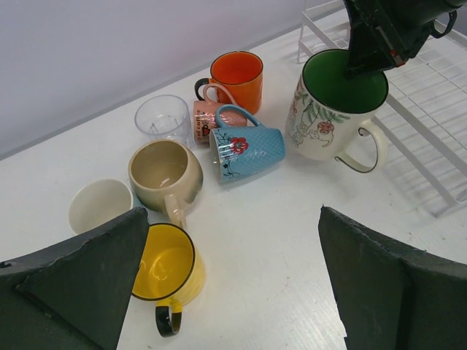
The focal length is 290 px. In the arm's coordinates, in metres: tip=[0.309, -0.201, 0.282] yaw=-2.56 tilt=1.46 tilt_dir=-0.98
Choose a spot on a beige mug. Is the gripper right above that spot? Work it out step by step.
Beige mug: pixel (164, 170)
Spot straight below the gripper: (248, 303)
Gap right in the picture ~ -0.123 m
Gap up in the picture ~ 0.178 m
Picture right, in the arm's axes = (cos(yaw), sin(yaw)) = (cos(-2.56), sin(-2.56)) = (-0.836, -0.549)
Picture up, in the arm's axes = (-sin(yaw), cos(yaw)) = (0.549, -0.836)
Move = gap right * picture right + gap up * picture up = -0.123 * (-0.836, -0.549) + 0.178 * (0.549, -0.836) = (0.201, -0.081) m
Goal = tip + move = (0.309, -0.201) + (0.201, -0.081) = (0.510, -0.282) m
Length of the move = sqrt(0.201**2 + (-0.081)**2) = 0.217 m
Lined up (within 0.02 m)? 0.217 >= 0.02, so no
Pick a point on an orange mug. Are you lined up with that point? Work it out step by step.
Orange mug: pixel (237, 69)
Spot straight below the gripper: (248, 303)
Gap right in the picture ~ -0.013 m
Gap up in the picture ~ 0.386 m
Picture right, in the arm's axes = (cos(yaw), sin(yaw)) = (cos(-2.56), sin(-2.56)) = (-0.836, -0.549)
Picture up, in the arm's axes = (-sin(yaw), cos(yaw)) = (0.549, -0.836)
Move = gap right * picture right + gap up * picture up = -0.013 * (-0.836, -0.549) + 0.386 * (0.549, -0.836) = (0.223, -0.316) m
Goal = tip + move = (0.309, -0.201) + (0.223, -0.316) = (0.532, -0.517) m
Length of the move = sqrt(0.223**2 + (-0.316)**2) = 0.387 m
Lined up (within 0.02 m)? 0.387 >= 0.02, so no
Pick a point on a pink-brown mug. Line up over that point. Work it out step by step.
Pink-brown mug: pixel (205, 109)
Spot straight below the gripper: (248, 303)
Gap right in the picture ~ -0.064 m
Gap up in the picture ~ 0.276 m
Picture right, in the arm's axes = (cos(yaw), sin(yaw)) = (cos(-2.56), sin(-2.56)) = (-0.836, -0.549)
Picture up, in the arm's axes = (-sin(yaw), cos(yaw)) = (0.549, -0.836)
Move = gap right * picture right + gap up * picture up = -0.064 * (-0.836, -0.549) + 0.276 * (0.549, -0.836) = (0.205, -0.196) m
Goal = tip + move = (0.309, -0.201) + (0.205, -0.196) = (0.514, -0.397) m
Length of the move = sqrt(0.205**2 + (-0.196)**2) = 0.284 m
Already lined up (within 0.02 m)? 0.284 >= 0.02, so no
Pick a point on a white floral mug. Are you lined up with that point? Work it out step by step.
White floral mug: pixel (325, 94)
Spot straight below the gripper: (248, 303)
Gap right in the picture ~ 0.111 m
Gap up in the picture ~ 0.248 m
Picture right, in the arm's axes = (cos(yaw), sin(yaw)) = (cos(-2.56), sin(-2.56)) = (-0.836, -0.549)
Picture up, in the arm's axes = (-sin(yaw), cos(yaw)) = (0.549, -0.836)
Move = gap right * picture right + gap up * picture up = 0.111 * (-0.836, -0.549) + 0.248 * (0.549, -0.836) = (0.043, -0.268) m
Goal = tip + move = (0.309, -0.201) + (0.043, -0.268) = (0.352, -0.469) m
Length of the move = sqrt(0.043**2 + (-0.268)**2) = 0.271 m
Lined up (within 0.02 m)? 0.271 >= 0.02, so no
